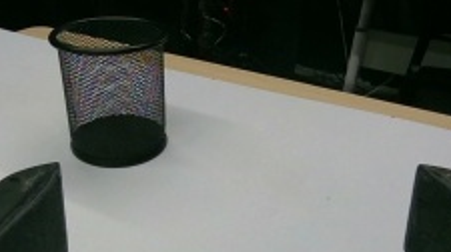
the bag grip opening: Not found
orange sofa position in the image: Not visible
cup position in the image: (111, 91)
